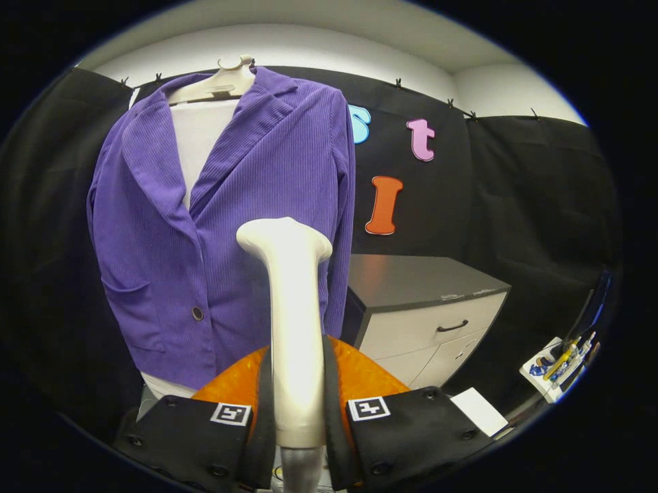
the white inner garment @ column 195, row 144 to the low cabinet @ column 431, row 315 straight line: 55.5 cm.
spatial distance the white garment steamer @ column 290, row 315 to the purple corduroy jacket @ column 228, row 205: 21.6 cm.
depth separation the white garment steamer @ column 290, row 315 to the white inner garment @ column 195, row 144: 13.7 cm.
